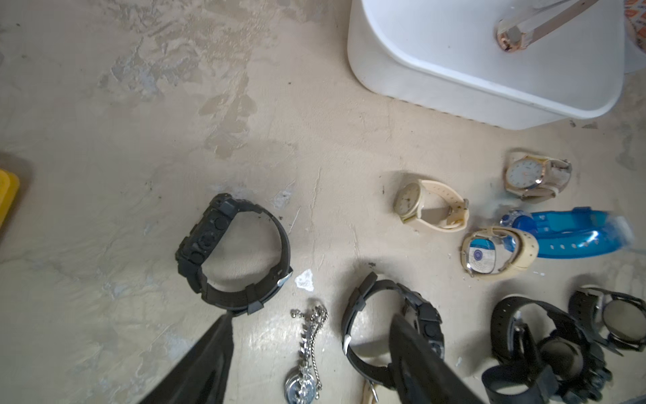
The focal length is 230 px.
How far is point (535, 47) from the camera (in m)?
0.26
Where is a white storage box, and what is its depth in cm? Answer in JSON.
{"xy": [404, 35], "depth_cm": 23.2}
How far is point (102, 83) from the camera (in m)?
0.18
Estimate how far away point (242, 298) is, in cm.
17.0
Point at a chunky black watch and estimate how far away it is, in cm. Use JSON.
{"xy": [247, 300], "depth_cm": 16.6}
